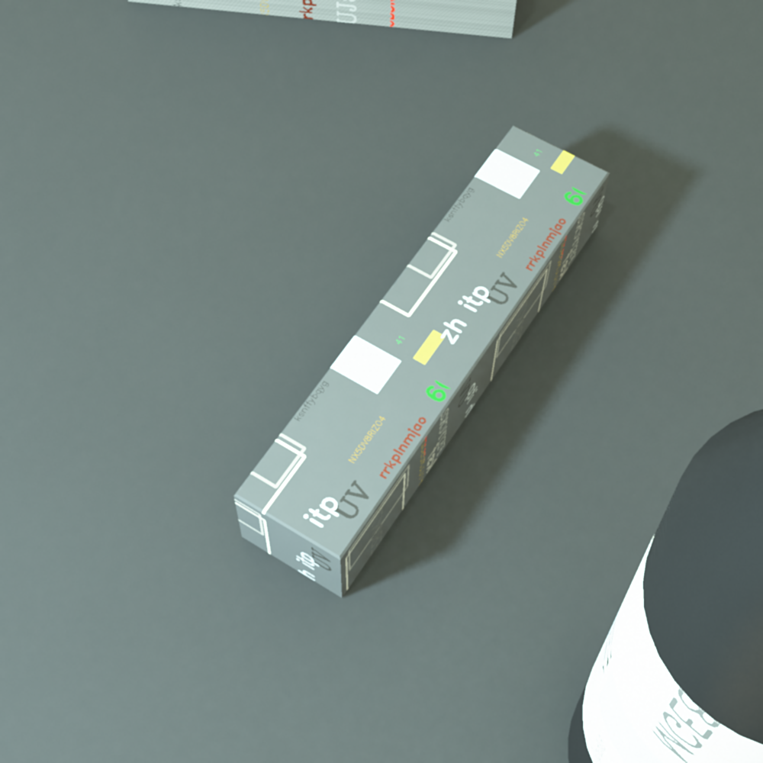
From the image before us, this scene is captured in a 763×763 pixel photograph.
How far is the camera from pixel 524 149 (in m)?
0.564

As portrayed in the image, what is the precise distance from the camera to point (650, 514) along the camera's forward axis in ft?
1.735

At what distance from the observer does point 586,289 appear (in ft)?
1.894

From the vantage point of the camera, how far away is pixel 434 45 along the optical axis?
0.641m

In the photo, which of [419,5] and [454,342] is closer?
[454,342]

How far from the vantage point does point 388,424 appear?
50.3 centimetres

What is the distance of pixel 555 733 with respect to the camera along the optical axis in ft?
1.602

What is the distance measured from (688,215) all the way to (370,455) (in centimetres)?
19.2

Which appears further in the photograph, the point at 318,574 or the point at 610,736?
the point at 318,574

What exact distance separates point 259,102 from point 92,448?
180mm

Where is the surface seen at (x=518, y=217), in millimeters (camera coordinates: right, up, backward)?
(53, 64, -548)

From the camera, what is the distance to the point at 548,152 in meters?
0.564

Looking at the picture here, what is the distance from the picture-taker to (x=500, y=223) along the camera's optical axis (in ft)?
1.792

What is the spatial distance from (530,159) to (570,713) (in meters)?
0.216

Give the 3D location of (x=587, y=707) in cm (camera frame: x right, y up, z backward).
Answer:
(6.5, -10.3, -44.3)

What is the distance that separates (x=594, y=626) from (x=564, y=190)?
0.558 feet

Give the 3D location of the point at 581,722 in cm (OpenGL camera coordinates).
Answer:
(6.5, -11.0, -45.6)

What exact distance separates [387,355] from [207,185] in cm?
13.6

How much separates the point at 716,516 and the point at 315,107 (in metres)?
0.363

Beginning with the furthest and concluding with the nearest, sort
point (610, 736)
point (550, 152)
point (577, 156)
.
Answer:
point (577, 156), point (550, 152), point (610, 736)

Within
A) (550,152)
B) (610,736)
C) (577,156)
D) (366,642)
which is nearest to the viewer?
(610,736)

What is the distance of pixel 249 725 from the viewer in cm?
48.9
